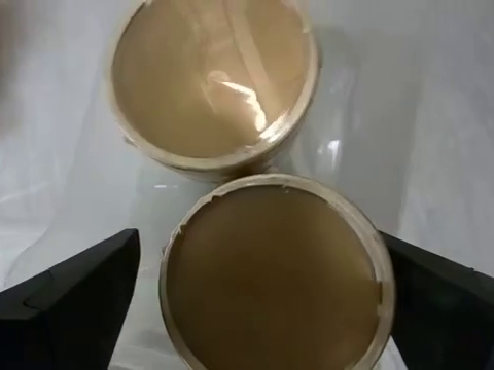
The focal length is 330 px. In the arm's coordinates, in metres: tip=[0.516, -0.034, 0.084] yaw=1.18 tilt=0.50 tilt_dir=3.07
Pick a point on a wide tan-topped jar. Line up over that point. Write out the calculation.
Wide tan-topped jar: pixel (276, 284)
Going straight down, the gripper lands at: (253, 245)
Offset right in the picture: about 0.008 m
Offset up in the picture: about -0.009 m
Picture right, in the arm's axes = (cos(yaw), sin(yaw)) = (cos(1.18), sin(1.18)) = (0.381, 0.925)
Picture up, in the arm's axes = (-sin(yaw), cos(yaw)) = (-0.925, 0.381)
Move = offset right * picture right + offset up * picture up = 0.008 * (0.381, 0.925) + (-0.009) * (-0.925, 0.381) = (0.011, 0.004) m
Goal = tip + move = (0.516, -0.034) + (0.011, 0.004) = (0.527, -0.030) m
Distance to move = sqrt(0.011^2 + 0.004^2) = 0.012 m
Lined up before moving (within 0.02 m)? 0.012 < 0.02, so yes
